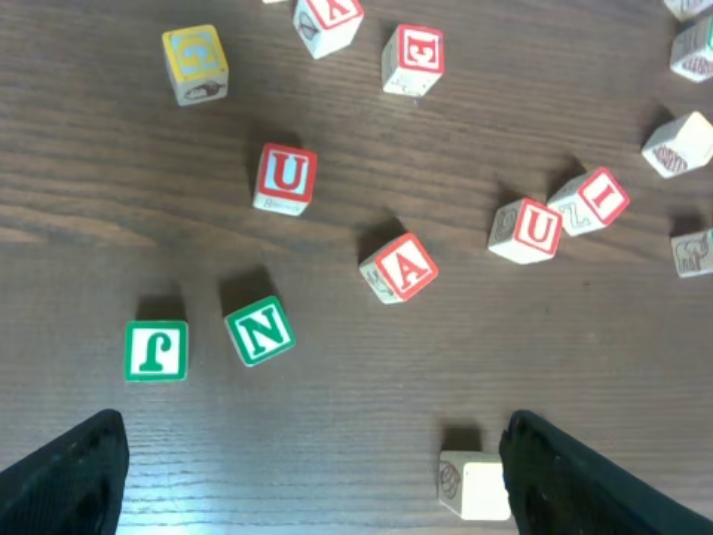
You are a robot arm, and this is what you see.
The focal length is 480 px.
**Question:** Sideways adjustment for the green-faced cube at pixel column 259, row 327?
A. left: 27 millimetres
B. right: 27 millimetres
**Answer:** A. left: 27 millimetres

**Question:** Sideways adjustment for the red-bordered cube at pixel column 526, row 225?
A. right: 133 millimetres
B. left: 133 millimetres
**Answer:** A. right: 133 millimetres

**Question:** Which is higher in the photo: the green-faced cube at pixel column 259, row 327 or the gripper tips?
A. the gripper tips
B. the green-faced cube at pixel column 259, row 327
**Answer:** B. the green-faced cube at pixel column 259, row 327

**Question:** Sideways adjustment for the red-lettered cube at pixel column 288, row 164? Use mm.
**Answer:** Left: 12 millimetres.

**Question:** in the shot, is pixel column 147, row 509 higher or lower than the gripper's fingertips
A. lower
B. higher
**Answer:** A. lower

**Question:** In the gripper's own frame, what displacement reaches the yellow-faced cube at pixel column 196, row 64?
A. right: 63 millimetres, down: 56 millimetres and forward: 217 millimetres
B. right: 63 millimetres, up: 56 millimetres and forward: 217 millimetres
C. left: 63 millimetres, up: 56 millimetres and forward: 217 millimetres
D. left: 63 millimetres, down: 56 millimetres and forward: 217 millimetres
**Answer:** C. left: 63 millimetres, up: 56 millimetres and forward: 217 millimetres

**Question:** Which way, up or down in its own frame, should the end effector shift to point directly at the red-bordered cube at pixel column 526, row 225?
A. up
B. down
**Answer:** B. down

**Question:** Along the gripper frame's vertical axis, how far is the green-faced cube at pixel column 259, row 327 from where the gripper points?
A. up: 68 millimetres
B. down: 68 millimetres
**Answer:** B. down: 68 millimetres

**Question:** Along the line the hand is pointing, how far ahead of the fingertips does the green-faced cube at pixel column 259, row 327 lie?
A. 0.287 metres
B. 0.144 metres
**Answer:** B. 0.144 metres

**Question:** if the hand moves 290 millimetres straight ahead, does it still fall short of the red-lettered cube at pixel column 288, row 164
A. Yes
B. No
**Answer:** B. No

